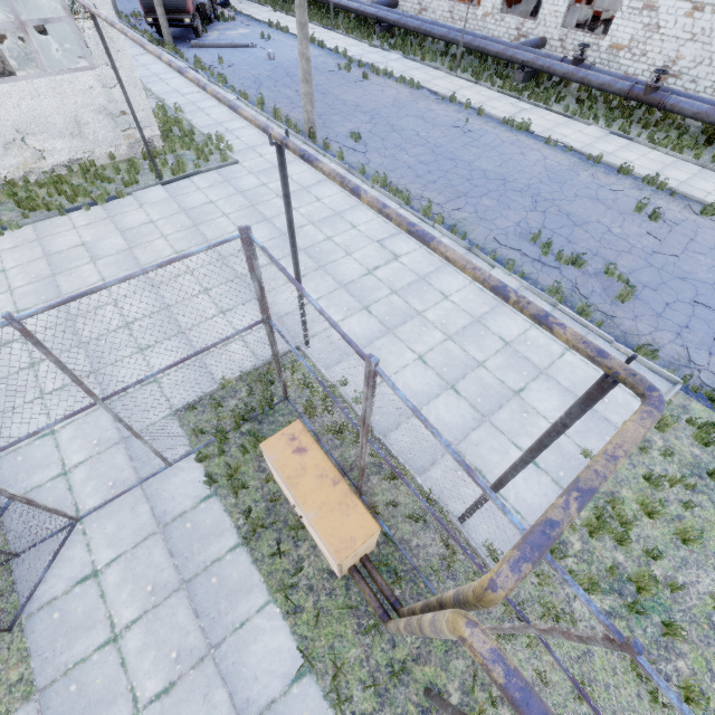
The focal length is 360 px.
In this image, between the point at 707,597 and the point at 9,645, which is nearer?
the point at 9,645

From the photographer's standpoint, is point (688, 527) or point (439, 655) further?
point (688, 527)

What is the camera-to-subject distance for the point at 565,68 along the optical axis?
18281 mm

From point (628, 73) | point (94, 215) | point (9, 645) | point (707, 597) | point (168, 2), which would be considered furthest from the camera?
point (168, 2)

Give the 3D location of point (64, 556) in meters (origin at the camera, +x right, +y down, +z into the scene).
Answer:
(-4.68, 3.18, 5.70)

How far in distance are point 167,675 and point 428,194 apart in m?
13.7

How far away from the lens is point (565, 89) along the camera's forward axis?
1984 cm

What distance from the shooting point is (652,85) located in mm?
15992

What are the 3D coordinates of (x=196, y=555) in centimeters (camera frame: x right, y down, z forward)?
(-260, 319, 575)

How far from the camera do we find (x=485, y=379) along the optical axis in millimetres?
7973

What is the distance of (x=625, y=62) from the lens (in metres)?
19.6

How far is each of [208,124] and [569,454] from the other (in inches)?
730

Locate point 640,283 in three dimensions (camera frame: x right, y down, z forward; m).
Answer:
(7.99, -2.10, 10.09)

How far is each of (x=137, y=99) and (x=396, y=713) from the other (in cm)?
1827

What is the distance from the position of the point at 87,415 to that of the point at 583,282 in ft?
41.1

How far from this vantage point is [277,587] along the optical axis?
18.1 feet

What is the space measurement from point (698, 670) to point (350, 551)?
5.50m

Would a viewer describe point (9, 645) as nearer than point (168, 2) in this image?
Yes

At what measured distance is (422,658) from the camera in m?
5.05

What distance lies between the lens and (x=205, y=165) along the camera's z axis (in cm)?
1358

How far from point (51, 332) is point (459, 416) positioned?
9.59 metres

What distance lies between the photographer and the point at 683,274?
10.4 m

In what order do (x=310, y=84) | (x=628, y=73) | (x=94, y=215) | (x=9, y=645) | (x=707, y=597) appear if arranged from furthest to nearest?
(x=628, y=73) → (x=310, y=84) → (x=94, y=215) → (x=707, y=597) → (x=9, y=645)
